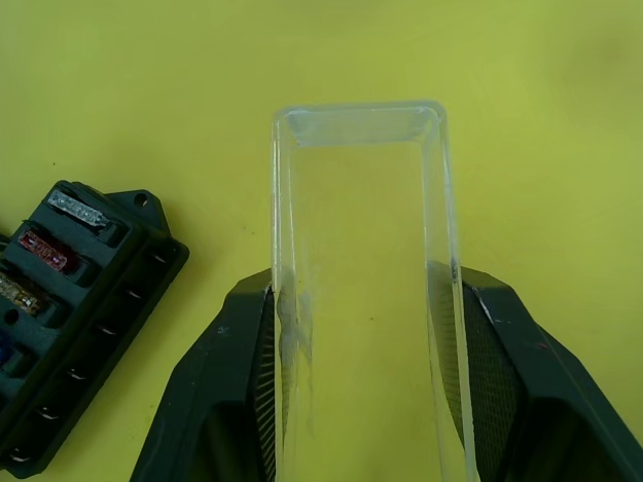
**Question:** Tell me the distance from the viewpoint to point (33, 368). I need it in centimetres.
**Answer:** About 11.6 cm.

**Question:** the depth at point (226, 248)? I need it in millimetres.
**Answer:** Depth: 135 mm.

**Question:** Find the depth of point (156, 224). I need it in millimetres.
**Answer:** I'd estimate 130 mm.

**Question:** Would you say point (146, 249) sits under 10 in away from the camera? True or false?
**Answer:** true

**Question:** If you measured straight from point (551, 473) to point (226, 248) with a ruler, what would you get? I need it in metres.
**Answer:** It comes to 0.105 m.

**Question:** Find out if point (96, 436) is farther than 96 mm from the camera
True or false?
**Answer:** true

